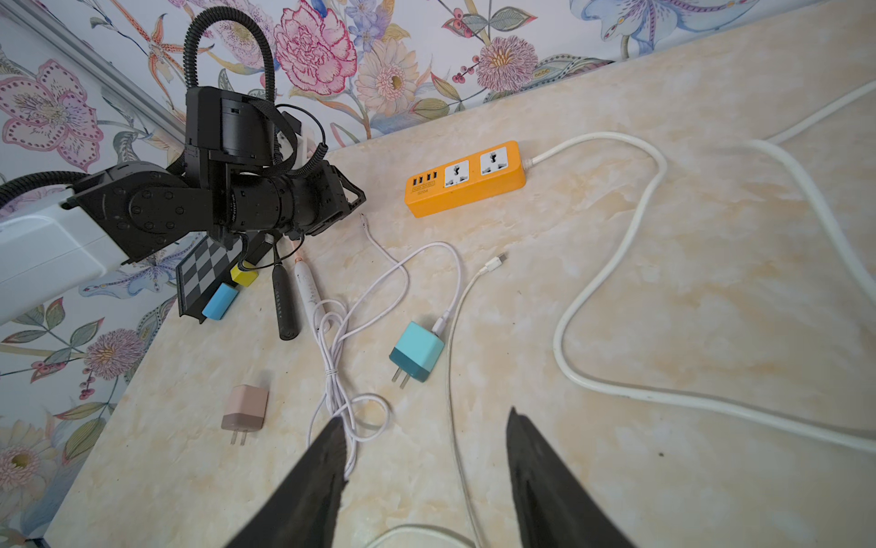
Operator: A curtain drawn sideways across the camera's view hides the teal charger block located at (418, 349) sooner than the pink plug adapter. Was it drawn from the right or left? Return JSON.
Robot: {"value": "right"}
Operator: Quick one: tapping the pink plug adapter to move it farther from the teal charger block located at (418, 349). left or right side, as seen in the image? Return JSON.
Robot: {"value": "right"}
